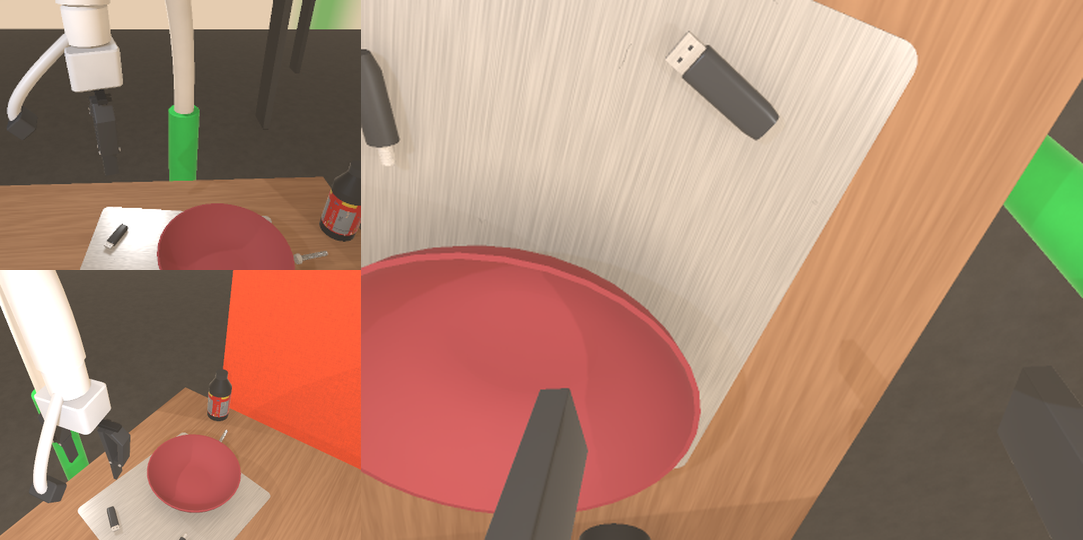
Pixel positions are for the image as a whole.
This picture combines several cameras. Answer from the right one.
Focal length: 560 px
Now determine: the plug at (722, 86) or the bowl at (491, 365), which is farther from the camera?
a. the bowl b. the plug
a. the bowl
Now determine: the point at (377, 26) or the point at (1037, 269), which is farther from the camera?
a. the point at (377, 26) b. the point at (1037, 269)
b. the point at (1037, 269)
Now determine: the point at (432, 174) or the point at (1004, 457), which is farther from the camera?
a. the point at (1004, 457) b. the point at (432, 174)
a. the point at (1004, 457)
